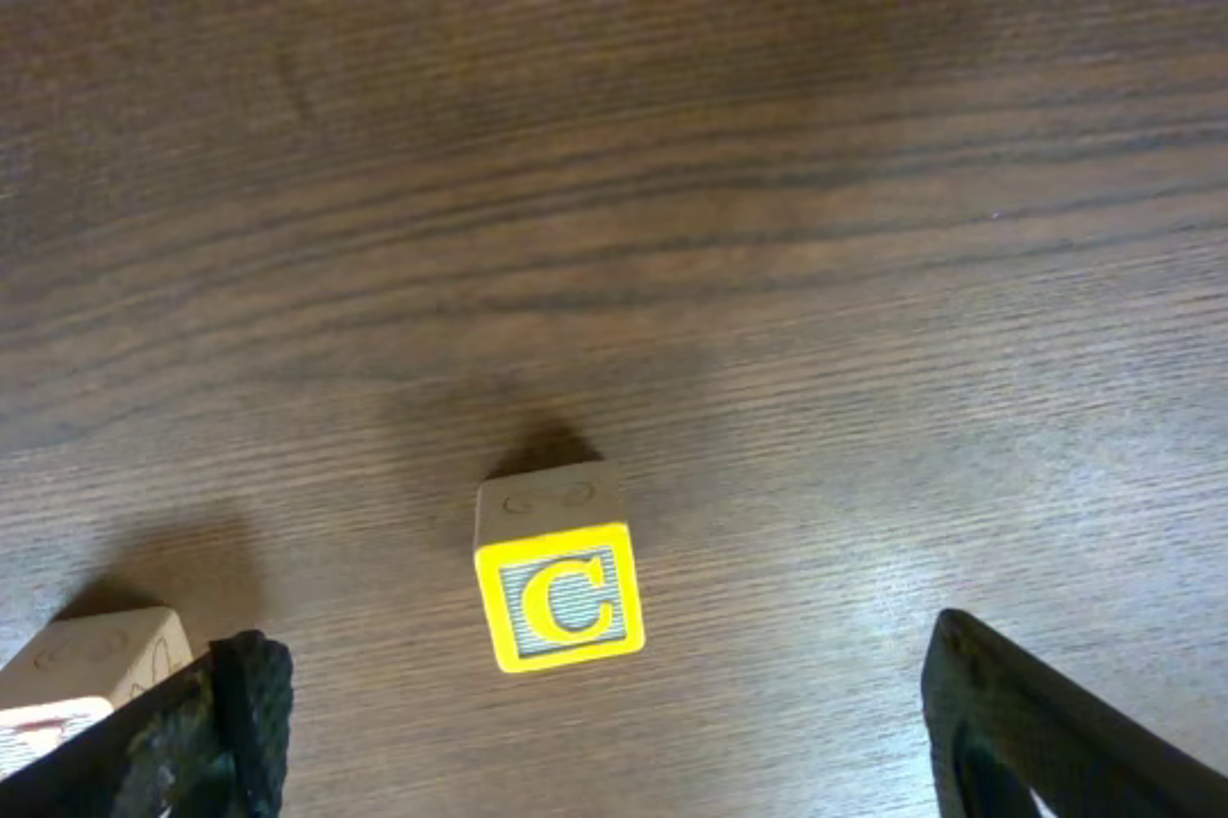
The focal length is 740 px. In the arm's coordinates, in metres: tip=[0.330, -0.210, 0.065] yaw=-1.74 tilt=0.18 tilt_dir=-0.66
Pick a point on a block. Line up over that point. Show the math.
Block: pixel (553, 541)
Where the gripper would land: (557, 507)
Offset right in the image ≈ -0.001 m
Offset up in the image ≈ -0.004 m
Image right, in the arm's axes = (cos(yaw), sin(yaw)) = (cos(-1.74), sin(-1.74)) = (-0.168, -0.986)
Image up, in the arm's axes = (-sin(yaw), cos(yaw)) = (0.986, -0.168)
Move = offset right × image right + offset up × image up = -0.001 × (-0.168, -0.986) + (-0.004) × (0.986, -0.168) = (-0.004, 0.002) m
Target = tip + move = (0.330, -0.210) + (-0.004, 0.002) = (0.326, -0.208) m
Distance to move = √((-0.004)² + 0.002²) = 0.004 m
Already lined up (within 0.02 m)? 0.004 < 0.02, so yes
